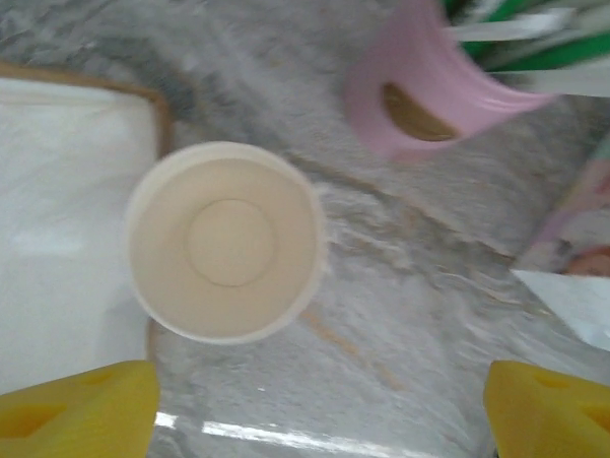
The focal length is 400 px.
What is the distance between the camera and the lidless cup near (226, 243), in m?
0.314
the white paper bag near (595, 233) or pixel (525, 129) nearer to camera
white paper bag near (595, 233)
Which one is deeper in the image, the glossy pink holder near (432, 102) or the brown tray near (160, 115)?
brown tray
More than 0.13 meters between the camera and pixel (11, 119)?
Yep.
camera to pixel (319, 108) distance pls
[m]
0.335
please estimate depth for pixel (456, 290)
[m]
0.347
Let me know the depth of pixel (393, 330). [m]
0.335
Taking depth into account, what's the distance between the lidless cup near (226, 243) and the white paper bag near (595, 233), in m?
0.294
